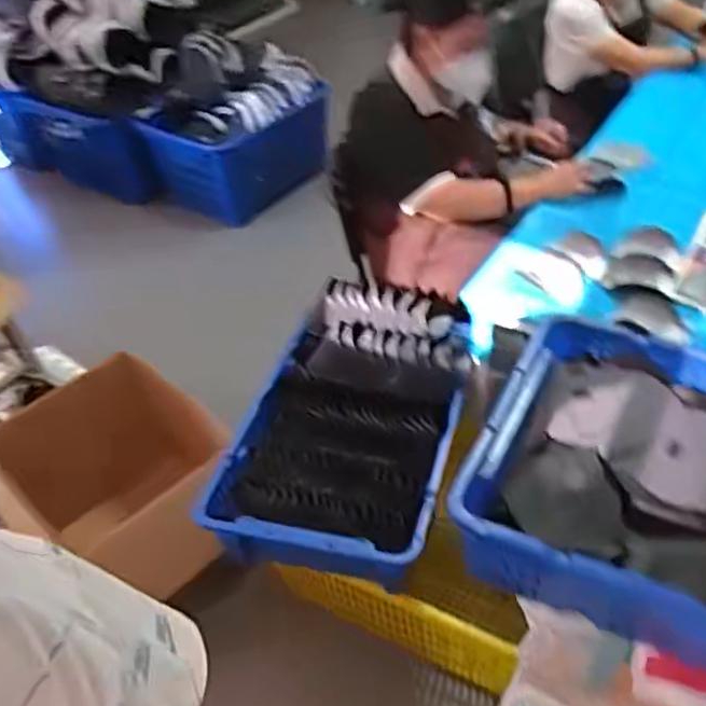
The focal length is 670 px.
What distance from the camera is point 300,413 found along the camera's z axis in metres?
1.470

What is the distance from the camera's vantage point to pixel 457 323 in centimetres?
157.3

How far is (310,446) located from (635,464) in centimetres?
72.2

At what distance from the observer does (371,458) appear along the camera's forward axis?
137.5 centimetres

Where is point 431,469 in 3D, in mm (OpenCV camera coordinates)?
(163, 235, 1299)

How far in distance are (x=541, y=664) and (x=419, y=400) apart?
2.292 feet

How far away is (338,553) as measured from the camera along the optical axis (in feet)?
3.876

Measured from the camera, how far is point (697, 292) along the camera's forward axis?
1.356 metres

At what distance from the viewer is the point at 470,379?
1.405m

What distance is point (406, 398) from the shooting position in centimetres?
144.8

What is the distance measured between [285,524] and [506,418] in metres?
0.529

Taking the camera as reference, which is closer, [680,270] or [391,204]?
[680,270]

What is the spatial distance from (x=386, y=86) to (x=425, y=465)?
932 mm

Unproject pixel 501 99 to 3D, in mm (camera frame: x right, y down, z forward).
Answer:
(608, -980, 2698)

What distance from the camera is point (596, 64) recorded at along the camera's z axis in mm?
2314

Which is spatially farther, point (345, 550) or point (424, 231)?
point (424, 231)

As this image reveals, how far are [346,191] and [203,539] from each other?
0.995 metres

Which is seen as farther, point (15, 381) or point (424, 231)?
point (15, 381)

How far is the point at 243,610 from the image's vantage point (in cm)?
172.3

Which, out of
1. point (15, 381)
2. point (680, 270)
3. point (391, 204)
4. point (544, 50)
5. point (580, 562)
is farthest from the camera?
point (544, 50)

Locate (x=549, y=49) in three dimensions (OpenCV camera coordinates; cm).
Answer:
(71.4, -106.0, 242.1)

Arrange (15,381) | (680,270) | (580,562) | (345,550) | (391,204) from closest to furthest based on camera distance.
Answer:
(580,562)
(345,550)
(680,270)
(391,204)
(15,381)

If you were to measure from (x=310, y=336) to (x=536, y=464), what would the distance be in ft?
2.617
